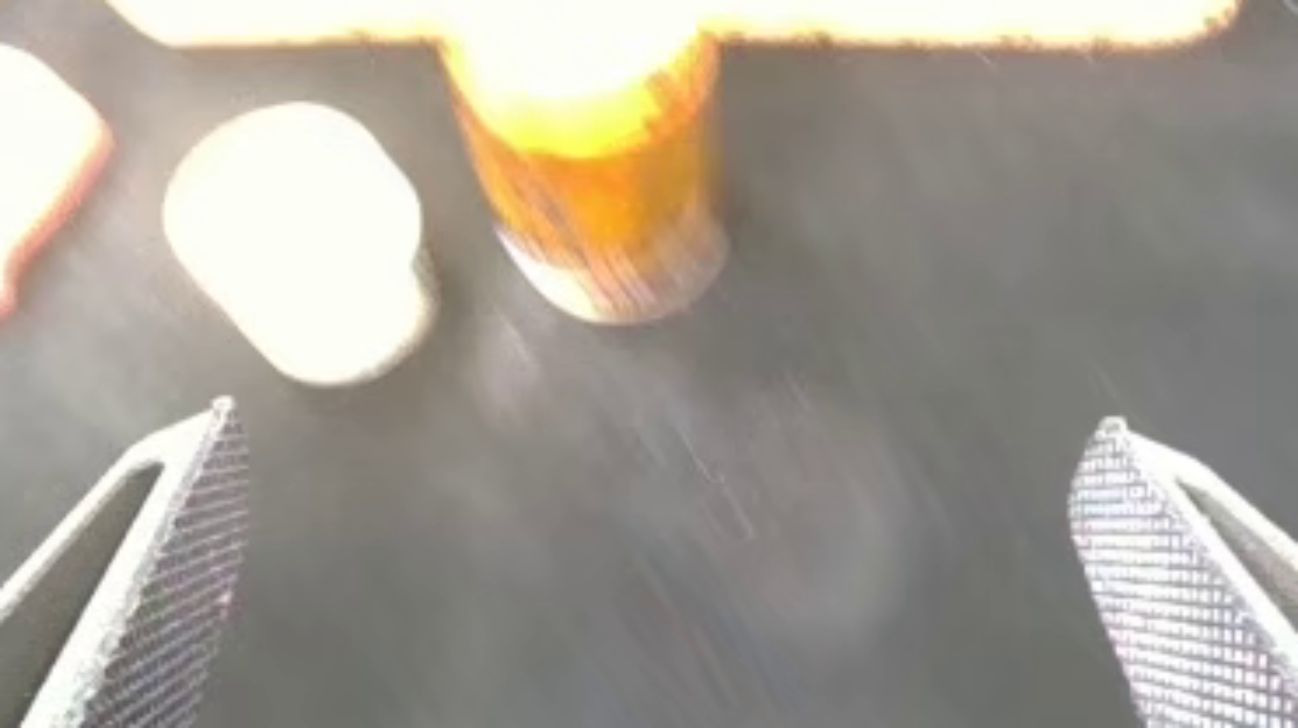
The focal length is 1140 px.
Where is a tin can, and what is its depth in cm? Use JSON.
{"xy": [589, 99], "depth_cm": 27.2}
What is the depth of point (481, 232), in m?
0.369
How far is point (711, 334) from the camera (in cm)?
33.7
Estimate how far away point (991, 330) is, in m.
0.321
